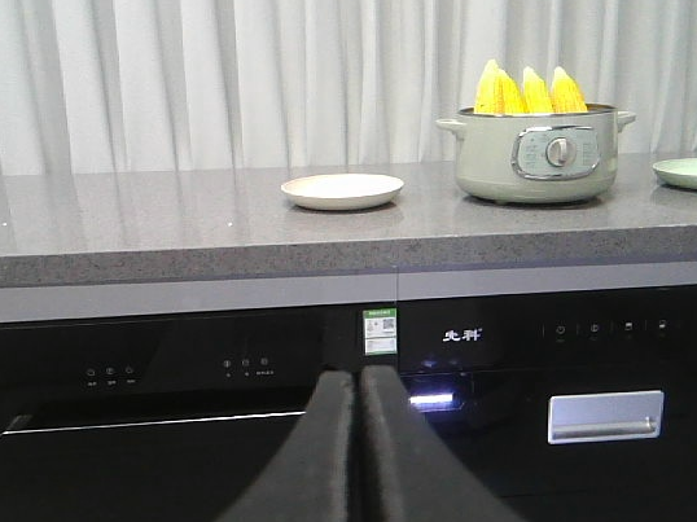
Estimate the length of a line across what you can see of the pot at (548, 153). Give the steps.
True size ~ 22.7 cm
Edges: (456, 158), (616, 151)
Size in pixels = sqrt((616 - 456)**2 + (158 - 151)**2) = 160 px
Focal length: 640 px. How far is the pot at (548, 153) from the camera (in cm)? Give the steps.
Depth = focal length * true size / size in pixels = 640 * 22.7 / 160 = 90.8 cm
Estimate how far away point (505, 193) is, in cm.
93.8
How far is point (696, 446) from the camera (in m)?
0.93
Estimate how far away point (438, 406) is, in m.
0.88
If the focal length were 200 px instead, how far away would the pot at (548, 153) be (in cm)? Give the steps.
Depth = focal length * true size / size in pixels = 200 * 22.7 / 160 = 28.4 cm
